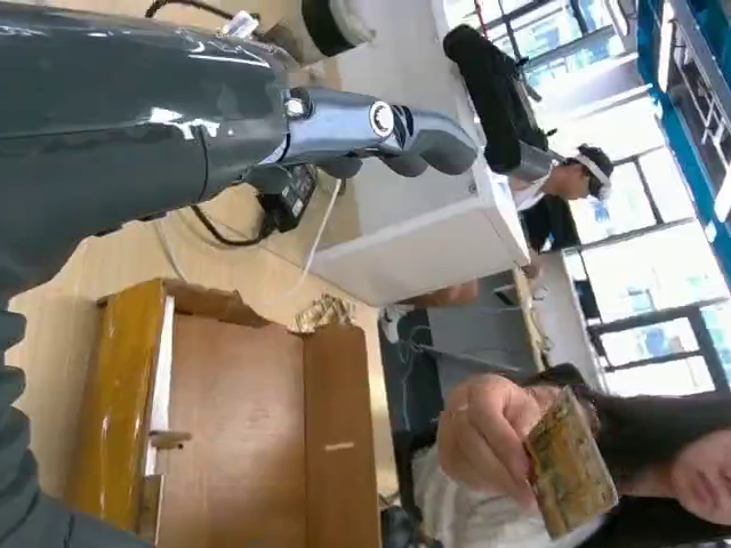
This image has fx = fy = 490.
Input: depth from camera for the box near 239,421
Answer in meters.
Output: 0.372 meters
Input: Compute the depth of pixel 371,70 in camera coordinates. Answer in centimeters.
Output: 93.2 centimeters
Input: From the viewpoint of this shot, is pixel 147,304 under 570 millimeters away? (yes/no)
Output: yes
